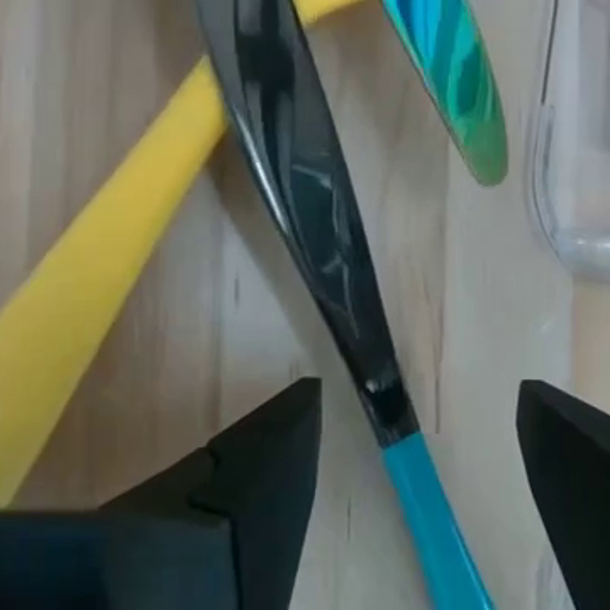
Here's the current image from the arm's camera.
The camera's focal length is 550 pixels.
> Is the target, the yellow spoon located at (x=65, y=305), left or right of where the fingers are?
left
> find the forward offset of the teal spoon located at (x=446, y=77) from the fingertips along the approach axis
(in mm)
27 millimetres
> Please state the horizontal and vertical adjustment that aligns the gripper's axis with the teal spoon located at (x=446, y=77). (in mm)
5 millimetres to the right, then 60 millimetres up
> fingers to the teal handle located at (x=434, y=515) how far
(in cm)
3.2 centimetres
